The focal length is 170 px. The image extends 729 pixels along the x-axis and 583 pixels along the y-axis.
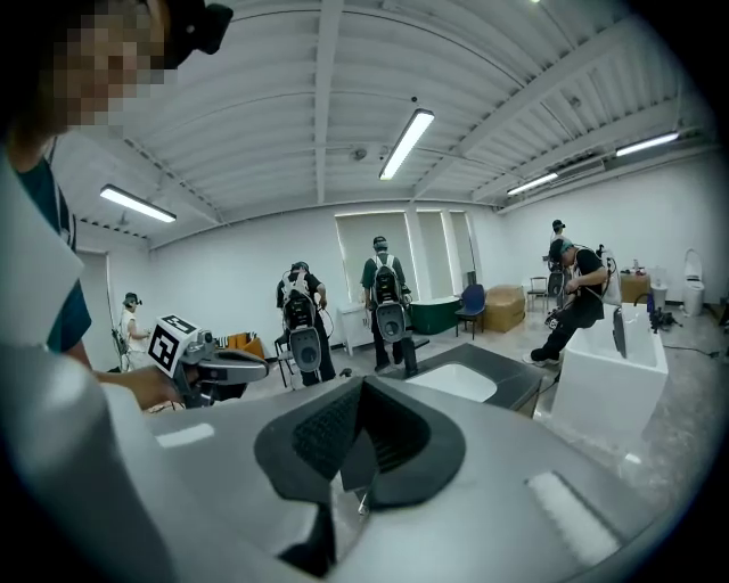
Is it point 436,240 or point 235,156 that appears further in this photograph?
point 436,240

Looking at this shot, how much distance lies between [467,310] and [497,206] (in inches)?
149.09

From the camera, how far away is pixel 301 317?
179.2 centimetres

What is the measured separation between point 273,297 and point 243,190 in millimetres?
1906

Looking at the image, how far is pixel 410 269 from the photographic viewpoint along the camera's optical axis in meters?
3.677

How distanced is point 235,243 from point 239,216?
0.516 m

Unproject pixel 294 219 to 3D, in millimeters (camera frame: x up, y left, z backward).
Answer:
(1405, 1331, -3052)

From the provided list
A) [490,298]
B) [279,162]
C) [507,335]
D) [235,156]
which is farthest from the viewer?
[490,298]

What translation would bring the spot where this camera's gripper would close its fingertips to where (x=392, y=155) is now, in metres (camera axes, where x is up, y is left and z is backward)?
(1.644, -0.344, -1.578)

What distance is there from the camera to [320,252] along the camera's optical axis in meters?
3.187

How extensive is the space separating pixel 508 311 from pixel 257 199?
4.695 metres

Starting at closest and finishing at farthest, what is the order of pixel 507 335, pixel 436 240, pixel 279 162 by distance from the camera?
pixel 279 162, pixel 507 335, pixel 436 240

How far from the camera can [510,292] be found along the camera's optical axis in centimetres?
253.6

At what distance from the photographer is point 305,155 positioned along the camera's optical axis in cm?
182.0

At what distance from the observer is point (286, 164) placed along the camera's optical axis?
74.59 inches

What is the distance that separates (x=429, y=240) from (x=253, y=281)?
3.863 meters

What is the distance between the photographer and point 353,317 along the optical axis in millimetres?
2861

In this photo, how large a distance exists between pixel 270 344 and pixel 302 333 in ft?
5.735

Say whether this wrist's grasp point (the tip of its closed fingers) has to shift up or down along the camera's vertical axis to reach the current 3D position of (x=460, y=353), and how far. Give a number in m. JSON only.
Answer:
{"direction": "down", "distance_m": 0.282}

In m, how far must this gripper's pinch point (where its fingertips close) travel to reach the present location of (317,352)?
1.833

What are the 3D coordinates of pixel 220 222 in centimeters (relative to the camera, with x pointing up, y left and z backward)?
(127.0, 261.5, -249.2)

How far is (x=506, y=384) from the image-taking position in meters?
0.502

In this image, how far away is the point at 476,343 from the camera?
91.59 inches

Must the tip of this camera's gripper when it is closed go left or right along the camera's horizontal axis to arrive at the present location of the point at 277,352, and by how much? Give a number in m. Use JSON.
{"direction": "left", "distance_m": 1.181}

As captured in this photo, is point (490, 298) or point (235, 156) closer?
point (235, 156)

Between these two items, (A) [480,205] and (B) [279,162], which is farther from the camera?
(A) [480,205]

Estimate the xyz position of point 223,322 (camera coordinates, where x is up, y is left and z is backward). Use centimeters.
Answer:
(-59.7, 269.3, -276.8)
